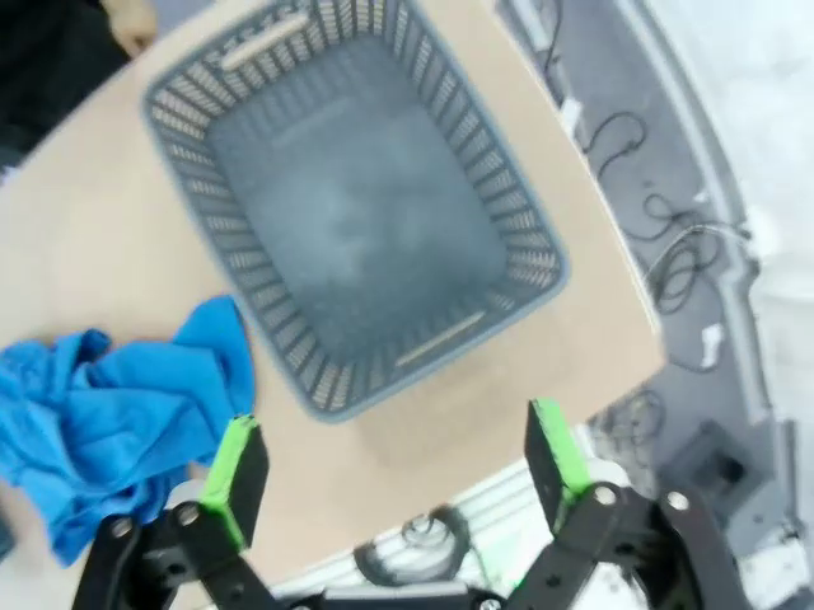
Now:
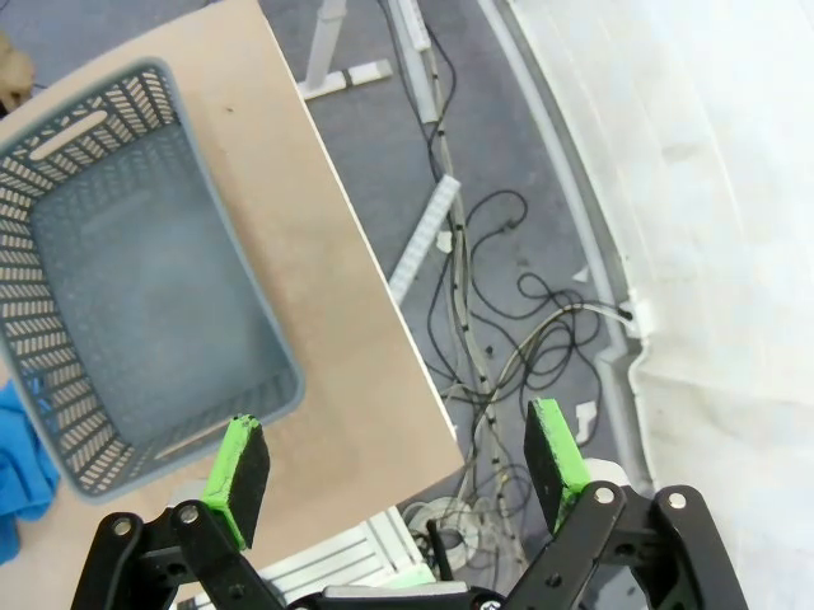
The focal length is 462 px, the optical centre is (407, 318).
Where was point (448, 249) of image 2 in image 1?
hidden
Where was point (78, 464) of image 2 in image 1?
[307, 383]
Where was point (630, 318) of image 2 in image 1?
[749, 238]
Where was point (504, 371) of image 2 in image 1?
hidden
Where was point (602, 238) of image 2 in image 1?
[717, 158]
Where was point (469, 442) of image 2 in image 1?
hidden
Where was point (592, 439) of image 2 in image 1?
[719, 362]
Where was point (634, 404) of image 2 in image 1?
[754, 328]
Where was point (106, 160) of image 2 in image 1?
[294, 74]
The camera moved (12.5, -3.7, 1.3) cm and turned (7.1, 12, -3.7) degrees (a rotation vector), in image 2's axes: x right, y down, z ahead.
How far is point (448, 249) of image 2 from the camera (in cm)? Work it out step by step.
Same point in image 1: hidden, so can't triangulate
Depth by eye ~ 143.1 cm
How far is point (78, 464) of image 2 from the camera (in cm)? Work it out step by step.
Same point in image 1: (307, 383)
Lens distortion: too large to triangulate
Depth by eye ~ 30.2 cm
